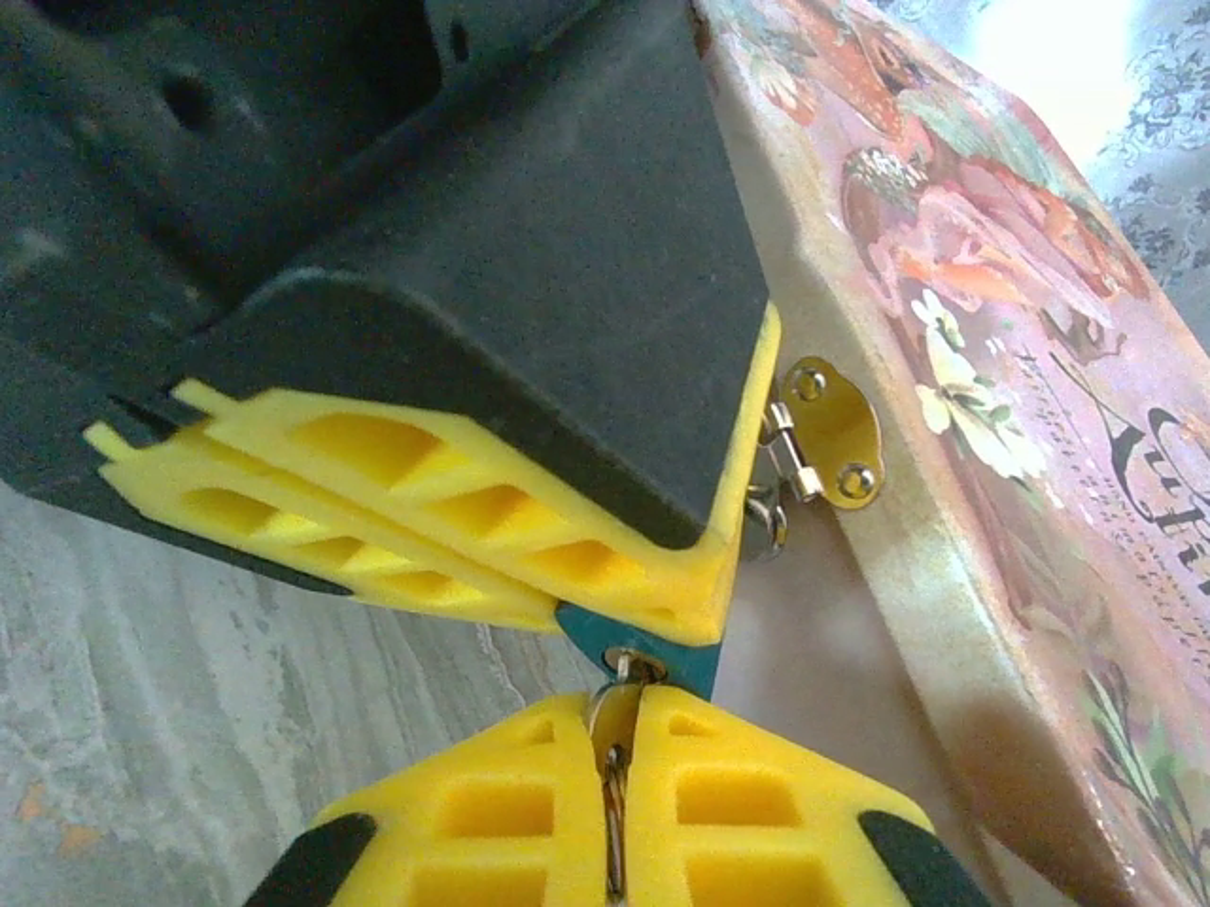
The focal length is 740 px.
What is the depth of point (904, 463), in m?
0.103
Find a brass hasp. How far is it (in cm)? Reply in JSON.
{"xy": [832, 431], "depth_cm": 11.1}
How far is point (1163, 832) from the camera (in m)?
0.088
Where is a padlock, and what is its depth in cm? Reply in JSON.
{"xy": [653, 654], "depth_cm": 8.9}
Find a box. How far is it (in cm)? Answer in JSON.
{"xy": [984, 341], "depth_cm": 13.3}
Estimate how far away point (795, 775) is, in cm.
7.0
